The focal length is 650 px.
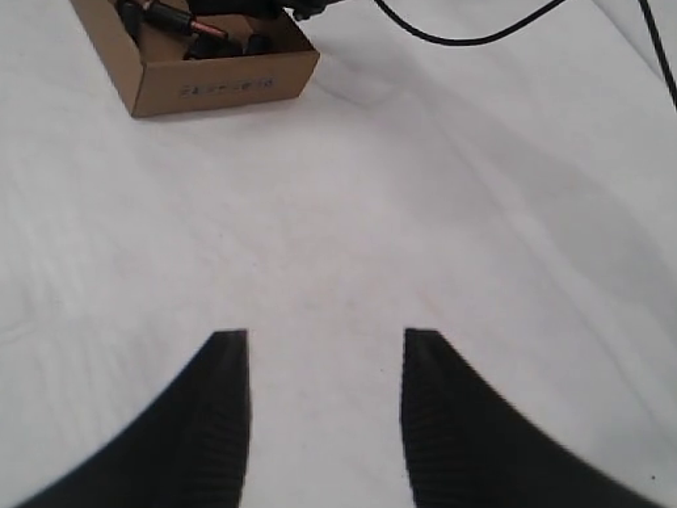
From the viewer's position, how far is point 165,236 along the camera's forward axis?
1.366 ft

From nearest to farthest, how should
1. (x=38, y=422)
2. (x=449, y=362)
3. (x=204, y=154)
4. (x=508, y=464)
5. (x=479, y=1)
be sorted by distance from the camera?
1. (x=508, y=464)
2. (x=449, y=362)
3. (x=38, y=422)
4. (x=204, y=154)
5. (x=479, y=1)

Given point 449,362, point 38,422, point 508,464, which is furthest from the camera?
point 38,422

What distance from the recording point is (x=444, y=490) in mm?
93

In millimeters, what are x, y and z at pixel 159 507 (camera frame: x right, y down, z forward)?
(-18, 25, 67)

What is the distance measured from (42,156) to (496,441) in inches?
15.60

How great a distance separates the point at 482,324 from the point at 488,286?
38mm

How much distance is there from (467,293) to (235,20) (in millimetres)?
302

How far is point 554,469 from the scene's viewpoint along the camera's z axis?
7.6 cm

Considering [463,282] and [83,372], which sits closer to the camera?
[83,372]

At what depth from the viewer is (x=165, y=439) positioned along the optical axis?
8.2 centimetres

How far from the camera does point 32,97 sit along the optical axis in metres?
0.427

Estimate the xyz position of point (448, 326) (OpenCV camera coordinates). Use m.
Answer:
(0.079, 0.052, 0.476)

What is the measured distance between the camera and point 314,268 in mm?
453

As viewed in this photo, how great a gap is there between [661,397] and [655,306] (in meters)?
0.090

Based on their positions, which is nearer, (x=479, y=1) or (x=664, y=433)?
(x=664, y=433)

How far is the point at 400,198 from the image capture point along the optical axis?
0.524m

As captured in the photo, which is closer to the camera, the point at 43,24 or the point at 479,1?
the point at 43,24

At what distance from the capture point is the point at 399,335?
0.454 metres

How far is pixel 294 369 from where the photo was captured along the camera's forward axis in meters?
0.408

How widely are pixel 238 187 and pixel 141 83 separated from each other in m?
0.097

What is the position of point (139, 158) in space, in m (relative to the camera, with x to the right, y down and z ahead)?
(-0.136, -0.066, 0.438)

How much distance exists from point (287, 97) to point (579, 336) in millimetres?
302
